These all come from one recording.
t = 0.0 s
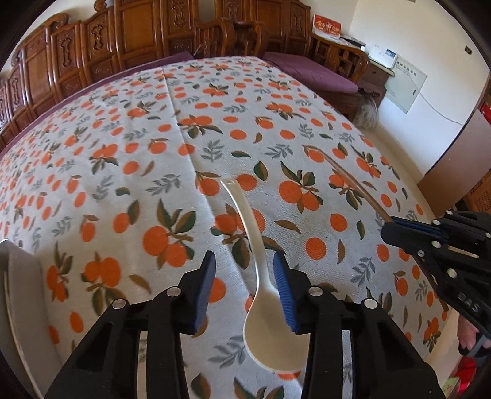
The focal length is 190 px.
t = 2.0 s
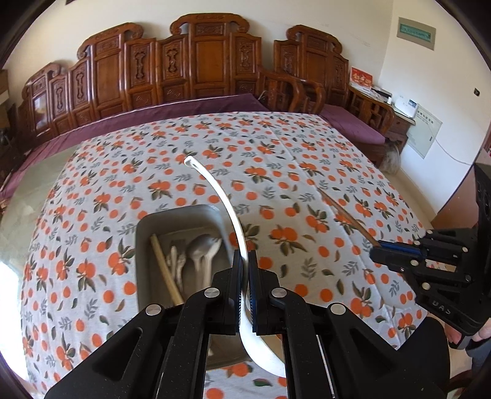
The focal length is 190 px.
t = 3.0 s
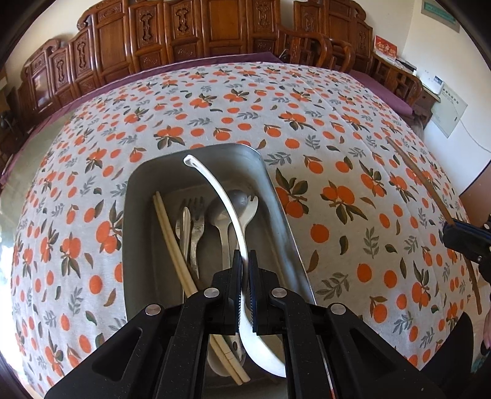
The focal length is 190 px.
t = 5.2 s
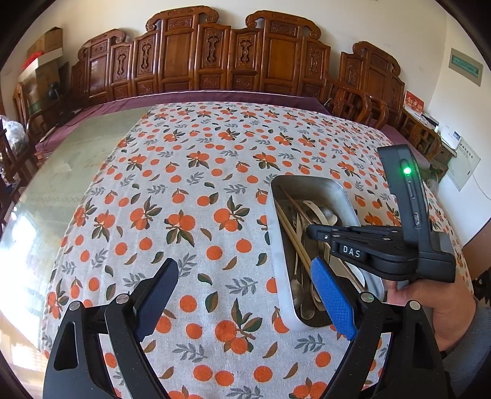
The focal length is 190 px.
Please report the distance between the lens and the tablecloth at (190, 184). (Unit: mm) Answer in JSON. {"answer_mm": 321}
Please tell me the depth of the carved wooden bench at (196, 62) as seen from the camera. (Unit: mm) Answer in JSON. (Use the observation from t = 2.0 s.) {"answer_mm": 915}
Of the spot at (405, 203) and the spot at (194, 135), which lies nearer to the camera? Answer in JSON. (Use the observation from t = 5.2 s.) {"answer": "spot at (405, 203)"}
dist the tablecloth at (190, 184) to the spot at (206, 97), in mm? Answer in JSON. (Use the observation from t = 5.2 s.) {"answer_mm": 876}
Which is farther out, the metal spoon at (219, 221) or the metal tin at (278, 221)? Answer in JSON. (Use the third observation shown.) {"answer": "metal spoon"}
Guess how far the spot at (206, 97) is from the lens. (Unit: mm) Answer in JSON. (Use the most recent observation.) {"answer_mm": 944}
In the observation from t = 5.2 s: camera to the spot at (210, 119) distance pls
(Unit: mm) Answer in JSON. {"answer_mm": 501}
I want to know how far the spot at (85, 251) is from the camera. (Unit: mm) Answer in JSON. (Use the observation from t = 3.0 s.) {"answer_mm": 159}
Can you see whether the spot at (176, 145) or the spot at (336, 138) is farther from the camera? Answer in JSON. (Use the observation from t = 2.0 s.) {"answer": "spot at (336, 138)"}
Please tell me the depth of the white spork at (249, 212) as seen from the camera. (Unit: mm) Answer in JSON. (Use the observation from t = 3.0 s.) {"answer_mm": 168}
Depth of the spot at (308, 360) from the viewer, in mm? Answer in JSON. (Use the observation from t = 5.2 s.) {"answer_mm": 158}
